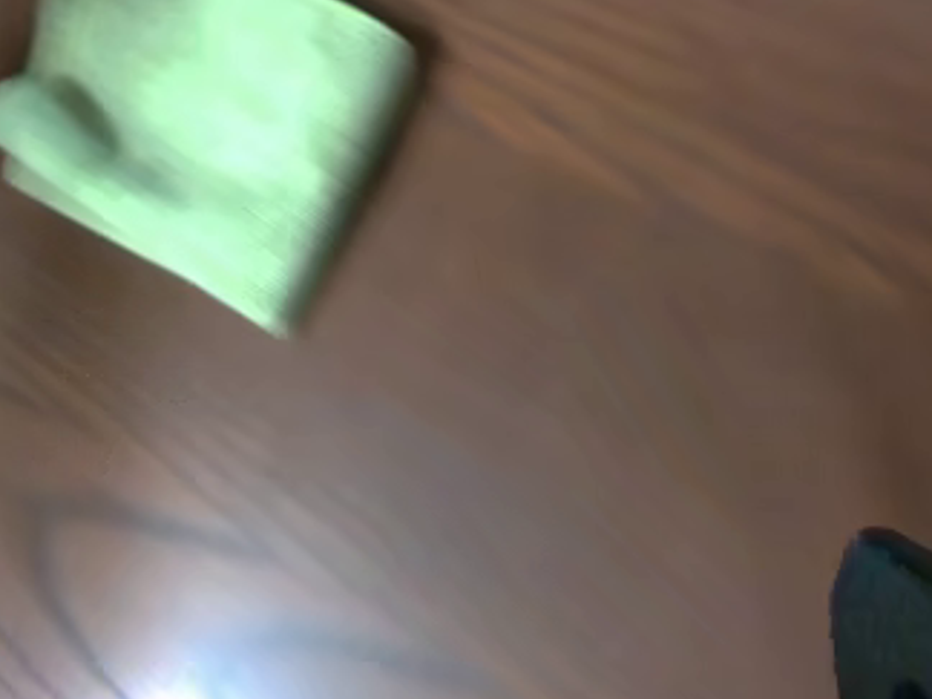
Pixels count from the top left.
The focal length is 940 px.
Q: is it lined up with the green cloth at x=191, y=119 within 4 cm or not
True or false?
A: false
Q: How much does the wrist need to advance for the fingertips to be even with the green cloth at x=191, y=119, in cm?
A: 28.8
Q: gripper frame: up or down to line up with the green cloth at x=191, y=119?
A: down
